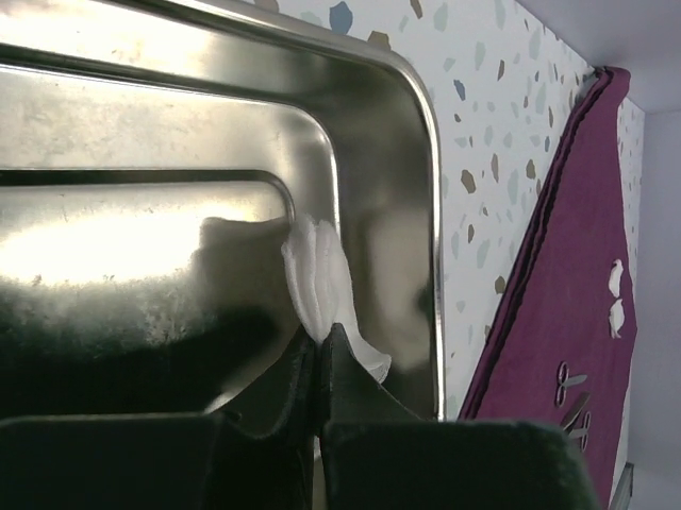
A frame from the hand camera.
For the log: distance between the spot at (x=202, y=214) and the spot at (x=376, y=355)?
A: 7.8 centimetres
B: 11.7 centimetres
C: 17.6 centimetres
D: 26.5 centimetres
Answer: A
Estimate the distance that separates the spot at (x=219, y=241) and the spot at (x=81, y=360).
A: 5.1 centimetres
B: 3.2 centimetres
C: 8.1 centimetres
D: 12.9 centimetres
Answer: A
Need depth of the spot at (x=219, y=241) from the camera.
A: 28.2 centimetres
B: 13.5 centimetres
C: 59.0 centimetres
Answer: B
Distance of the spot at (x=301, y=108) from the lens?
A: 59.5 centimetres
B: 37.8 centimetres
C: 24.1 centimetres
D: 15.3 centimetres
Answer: D
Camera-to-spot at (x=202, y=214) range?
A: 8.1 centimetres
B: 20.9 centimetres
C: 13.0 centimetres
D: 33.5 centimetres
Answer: C
